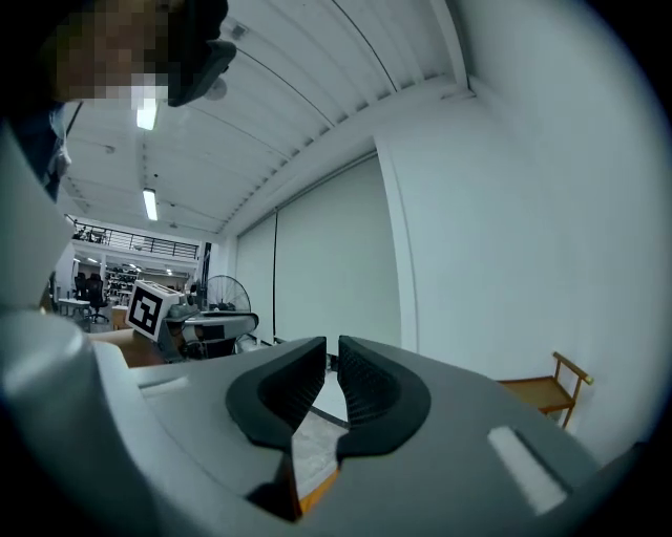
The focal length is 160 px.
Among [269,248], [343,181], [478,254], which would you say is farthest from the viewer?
[269,248]

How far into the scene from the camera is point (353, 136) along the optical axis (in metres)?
1.274

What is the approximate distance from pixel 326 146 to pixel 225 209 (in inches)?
88.91

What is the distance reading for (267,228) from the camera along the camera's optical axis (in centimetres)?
246.8

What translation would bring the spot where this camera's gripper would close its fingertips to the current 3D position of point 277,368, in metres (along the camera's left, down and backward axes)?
(0.020, -0.004, 0.042)

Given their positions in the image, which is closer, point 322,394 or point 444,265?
point 444,265

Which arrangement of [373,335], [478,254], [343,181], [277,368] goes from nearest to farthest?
1. [277,368]
2. [478,254]
3. [373,335]
4. [343,181]

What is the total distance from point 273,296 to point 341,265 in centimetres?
127.0

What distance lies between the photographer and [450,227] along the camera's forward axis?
2.635 feet

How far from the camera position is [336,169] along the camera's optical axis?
1.587 metres

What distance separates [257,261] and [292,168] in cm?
161.9

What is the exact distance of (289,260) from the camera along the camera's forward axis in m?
2.005

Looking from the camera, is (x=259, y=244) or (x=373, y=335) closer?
(x=373, y=335)

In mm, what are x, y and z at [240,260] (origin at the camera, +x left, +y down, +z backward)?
(2004, -112, -3092)

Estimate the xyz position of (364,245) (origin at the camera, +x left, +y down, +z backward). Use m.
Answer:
(-0.253, -0.171, -1.335)

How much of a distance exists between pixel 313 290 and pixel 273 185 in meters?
1.529

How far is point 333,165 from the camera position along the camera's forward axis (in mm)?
1537

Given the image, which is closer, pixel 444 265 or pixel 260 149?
pixel 444 265

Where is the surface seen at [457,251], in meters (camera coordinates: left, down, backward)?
(-0.696, -0.084, -0.775)

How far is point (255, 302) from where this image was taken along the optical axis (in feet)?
8.330

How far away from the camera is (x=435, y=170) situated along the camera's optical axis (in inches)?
34.03

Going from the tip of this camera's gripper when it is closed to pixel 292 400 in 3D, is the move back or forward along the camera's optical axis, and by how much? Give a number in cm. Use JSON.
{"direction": "back", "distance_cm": 3.6}

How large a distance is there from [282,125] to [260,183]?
3.288 ft

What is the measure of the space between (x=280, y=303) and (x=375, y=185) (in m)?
1.819

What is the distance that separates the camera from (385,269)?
3.936 ft

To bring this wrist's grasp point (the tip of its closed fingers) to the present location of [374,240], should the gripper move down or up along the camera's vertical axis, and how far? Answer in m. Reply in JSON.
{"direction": "up", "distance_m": 0.262}

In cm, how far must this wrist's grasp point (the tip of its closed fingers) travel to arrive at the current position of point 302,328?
181.7
